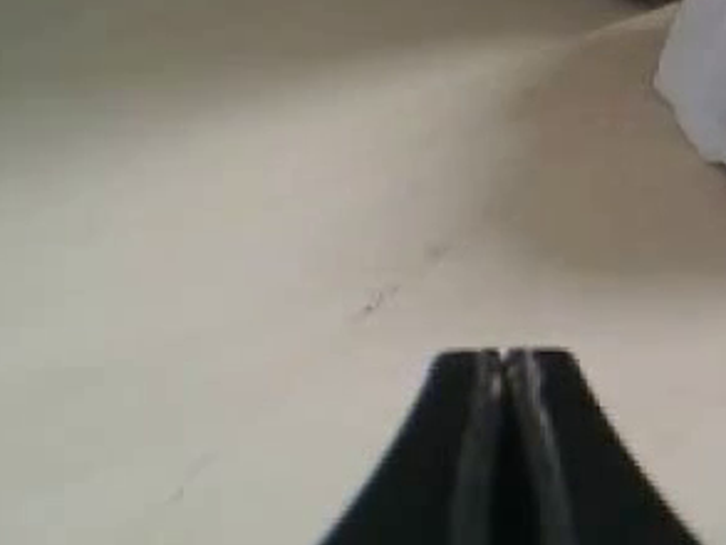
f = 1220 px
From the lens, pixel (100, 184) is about 19.1 in away.
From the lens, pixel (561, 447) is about 3.8 in away.
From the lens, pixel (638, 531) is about 3.3 in away.
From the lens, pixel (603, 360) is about 13.4 in away.
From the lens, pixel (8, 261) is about 18.5 in away.
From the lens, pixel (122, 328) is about 16.5 in away.
